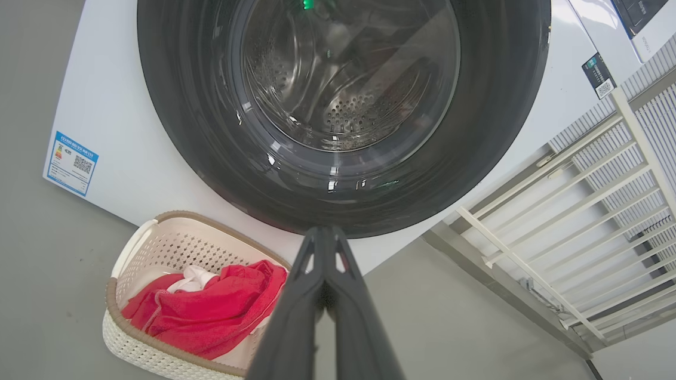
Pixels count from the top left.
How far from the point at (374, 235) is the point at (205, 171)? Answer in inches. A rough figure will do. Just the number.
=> 12
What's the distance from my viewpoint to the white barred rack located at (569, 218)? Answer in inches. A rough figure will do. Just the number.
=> 61
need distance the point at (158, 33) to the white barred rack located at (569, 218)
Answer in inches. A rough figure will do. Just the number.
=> 75
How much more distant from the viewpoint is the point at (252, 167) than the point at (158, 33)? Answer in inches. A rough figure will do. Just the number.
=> 5
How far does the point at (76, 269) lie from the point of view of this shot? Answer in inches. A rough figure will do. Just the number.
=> 17
